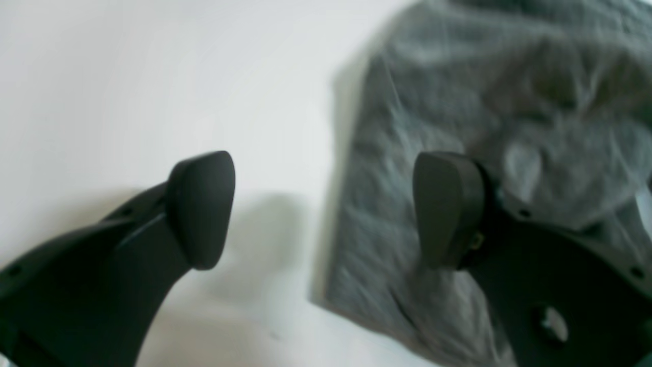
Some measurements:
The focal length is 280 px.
the t-shirt at (458,91) distance to camera = 17.9 centimeters
distance camera to the spot at (248,120) = 16.3 centimeters
estimated depth of the spot at (87,155) = 15.1 centimeters
Euclidean the t-shirt at (458,91)–the spot at (248,120) = 13.4 centimeters
